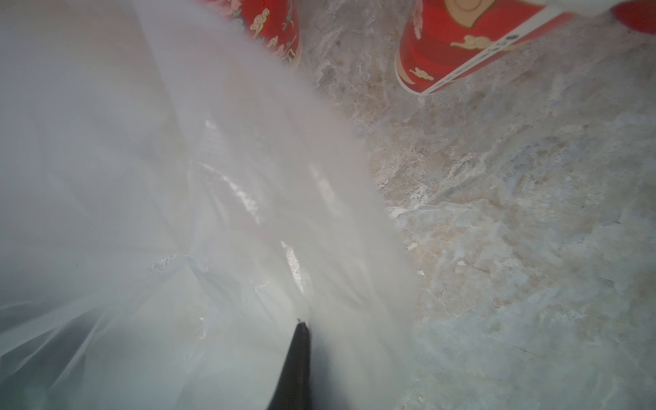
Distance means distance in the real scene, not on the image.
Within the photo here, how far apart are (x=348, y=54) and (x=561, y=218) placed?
26.7 cm

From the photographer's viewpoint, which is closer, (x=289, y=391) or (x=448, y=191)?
(x=289, y=391)

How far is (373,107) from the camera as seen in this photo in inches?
9.46

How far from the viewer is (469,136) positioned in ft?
0.762

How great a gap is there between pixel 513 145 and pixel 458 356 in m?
0.226

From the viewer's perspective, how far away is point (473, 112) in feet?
0.750

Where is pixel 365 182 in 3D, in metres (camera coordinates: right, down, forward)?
(0.057, -0.023, 0.252)

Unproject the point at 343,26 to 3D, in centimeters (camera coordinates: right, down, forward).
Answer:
(3.0, -16.9, 23.3)

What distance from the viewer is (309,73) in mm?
244

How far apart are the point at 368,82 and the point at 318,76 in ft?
0.172

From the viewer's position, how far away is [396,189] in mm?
249

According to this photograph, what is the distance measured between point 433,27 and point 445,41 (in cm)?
1.0

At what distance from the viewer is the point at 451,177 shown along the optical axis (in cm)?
24.0

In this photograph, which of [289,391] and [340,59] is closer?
[289,391]

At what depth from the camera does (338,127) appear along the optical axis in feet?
0.813

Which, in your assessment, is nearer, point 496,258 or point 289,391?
point 289,391

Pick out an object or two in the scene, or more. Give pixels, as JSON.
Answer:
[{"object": "clear plastic carrier bag", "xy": [160, 177]}]

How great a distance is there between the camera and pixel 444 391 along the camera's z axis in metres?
0.278
